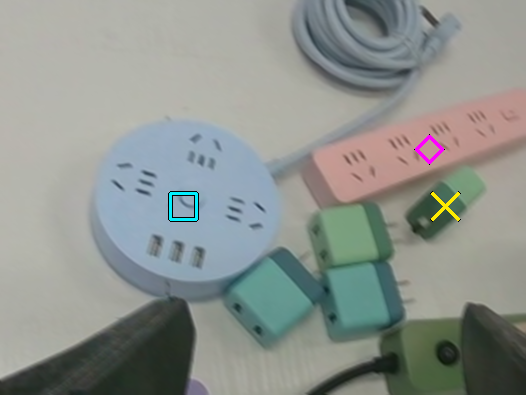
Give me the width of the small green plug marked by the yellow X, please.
I'd estimate 1 inch.

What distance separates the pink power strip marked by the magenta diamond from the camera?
18 inches.

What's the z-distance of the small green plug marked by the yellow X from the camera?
Roughly 17 inches.

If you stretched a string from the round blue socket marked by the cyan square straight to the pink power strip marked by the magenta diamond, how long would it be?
About 7 inches.

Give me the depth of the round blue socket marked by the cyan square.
Looks like 14 inches.

